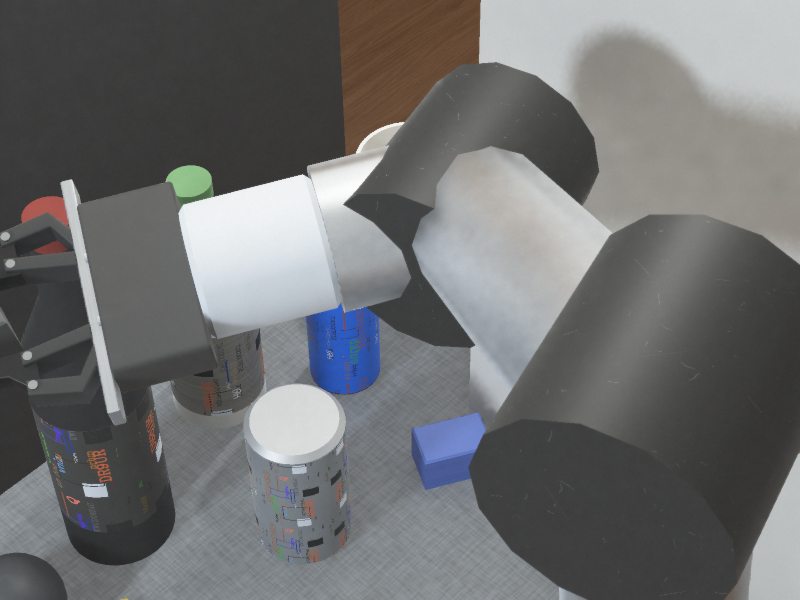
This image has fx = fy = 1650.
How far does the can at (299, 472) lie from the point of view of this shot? approx. 105 cm
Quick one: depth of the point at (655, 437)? approx. 51 cm
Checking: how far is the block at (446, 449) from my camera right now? approx. 115 cm
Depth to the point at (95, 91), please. approx. 156 cm
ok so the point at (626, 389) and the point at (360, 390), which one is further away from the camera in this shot the point at (360, 390)
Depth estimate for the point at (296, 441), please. approx. 105 cm
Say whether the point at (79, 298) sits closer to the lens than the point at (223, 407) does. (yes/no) yes
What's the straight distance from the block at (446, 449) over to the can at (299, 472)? approx. 14 cm
